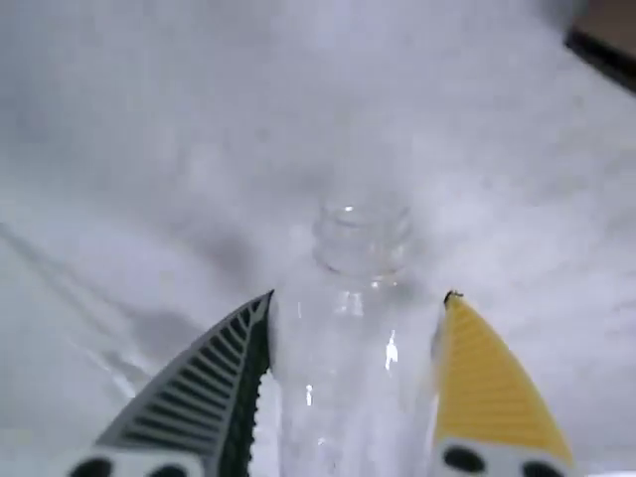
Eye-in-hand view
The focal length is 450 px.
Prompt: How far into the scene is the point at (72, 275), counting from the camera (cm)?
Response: 13.5 cm

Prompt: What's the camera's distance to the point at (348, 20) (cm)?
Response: 9.4 cm

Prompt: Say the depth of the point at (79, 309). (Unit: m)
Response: 0.142 m

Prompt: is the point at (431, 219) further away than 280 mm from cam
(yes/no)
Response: No

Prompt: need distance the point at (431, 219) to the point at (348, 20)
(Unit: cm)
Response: 5.3 cm

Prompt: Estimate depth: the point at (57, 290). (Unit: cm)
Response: 13.8 cm

